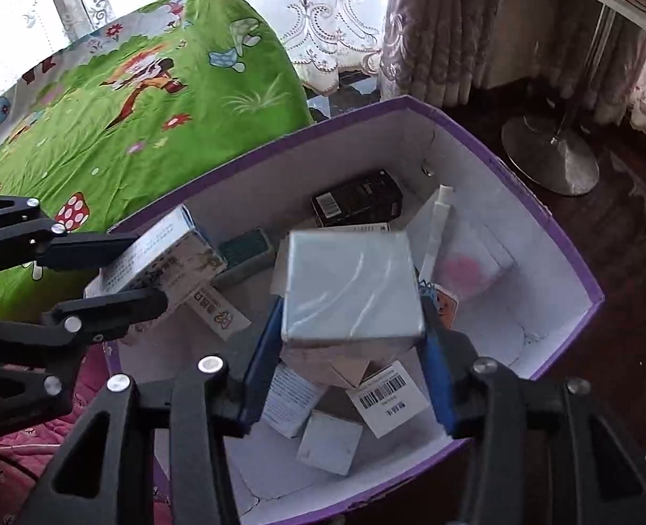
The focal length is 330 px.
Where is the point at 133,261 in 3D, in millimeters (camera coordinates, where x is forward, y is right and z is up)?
(131, -86, -2)

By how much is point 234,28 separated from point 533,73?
54.82 inches

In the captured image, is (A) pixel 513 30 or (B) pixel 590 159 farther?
(B) pixel 590 159

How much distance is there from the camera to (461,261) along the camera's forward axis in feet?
0.82

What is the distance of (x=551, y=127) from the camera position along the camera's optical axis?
3.300 ft

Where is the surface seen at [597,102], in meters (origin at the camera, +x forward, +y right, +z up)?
(0.876, 1.139, 0.626)

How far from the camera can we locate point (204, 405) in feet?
0.22

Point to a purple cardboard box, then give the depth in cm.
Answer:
(547, 216), 19.6 cm

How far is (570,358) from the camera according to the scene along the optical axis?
71.0cm

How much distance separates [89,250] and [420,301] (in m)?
0.15

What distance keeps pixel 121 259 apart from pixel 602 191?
1421mm

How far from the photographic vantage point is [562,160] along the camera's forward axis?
3.061 feet

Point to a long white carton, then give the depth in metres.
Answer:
(158,269), 0.134 metres

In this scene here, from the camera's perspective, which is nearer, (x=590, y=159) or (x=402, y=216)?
(x=402, y=216)

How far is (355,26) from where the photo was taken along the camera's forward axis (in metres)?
0.86

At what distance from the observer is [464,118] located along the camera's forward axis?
1.05 meters

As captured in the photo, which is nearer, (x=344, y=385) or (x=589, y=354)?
(x=344, y=385)

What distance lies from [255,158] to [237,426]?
0.22 meters

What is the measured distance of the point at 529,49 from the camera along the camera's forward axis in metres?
0.92

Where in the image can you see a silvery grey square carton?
(350, 290)
